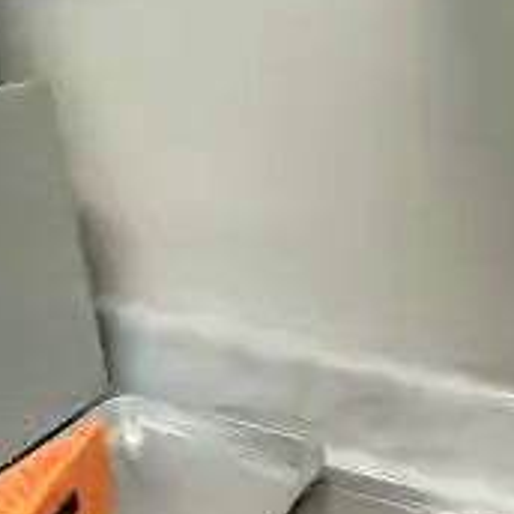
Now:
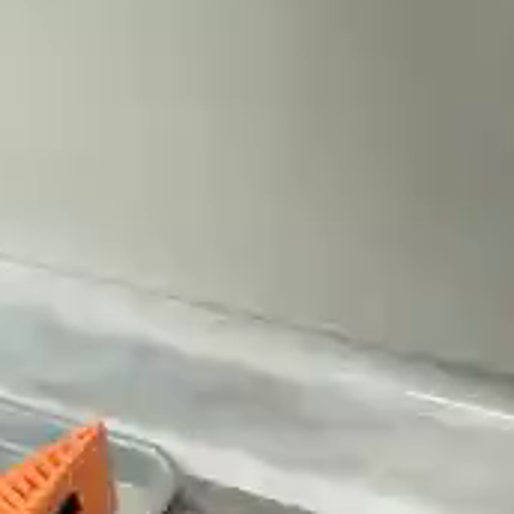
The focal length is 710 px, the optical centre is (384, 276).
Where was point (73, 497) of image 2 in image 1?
on the gripper
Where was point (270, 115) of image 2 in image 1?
[417, 208]
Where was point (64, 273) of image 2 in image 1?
[258, 321]
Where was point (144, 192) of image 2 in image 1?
[328, 260]
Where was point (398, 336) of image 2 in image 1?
[484, 355]
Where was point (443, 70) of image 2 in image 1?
out of view
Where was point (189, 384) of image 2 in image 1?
[338, 394]
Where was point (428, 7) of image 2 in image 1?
[512, 147]
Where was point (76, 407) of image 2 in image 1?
[249, 420]
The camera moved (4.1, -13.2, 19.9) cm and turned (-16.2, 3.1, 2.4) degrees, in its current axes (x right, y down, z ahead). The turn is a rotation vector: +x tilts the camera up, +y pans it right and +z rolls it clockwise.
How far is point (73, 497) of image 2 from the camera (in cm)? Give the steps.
Same point in image 1: it moves with the camera, so can't triangulate
Depth ≈ 16.1 cm
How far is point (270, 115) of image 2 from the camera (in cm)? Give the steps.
Same point in image 1: (417, 208)
Lens distortion: small
Corrected for the turn = (417, 208) rotated by (16.2, -3.1, -2.4) degrees = (372, -7)
Disparity in y = -7 − 115 = -122 px
Pixels from centre = -7 − 276 = -283 px
Depth = (focal length × move down − pixels from centre × move ahead) ÷ disparity = (710 × (-13.2) − (-283) × 19.9) ÷ (-122) = (-9372 − (-5631.7)) ÷ (-122) = -3740.3 ÷ (-122) = 30.7 cm
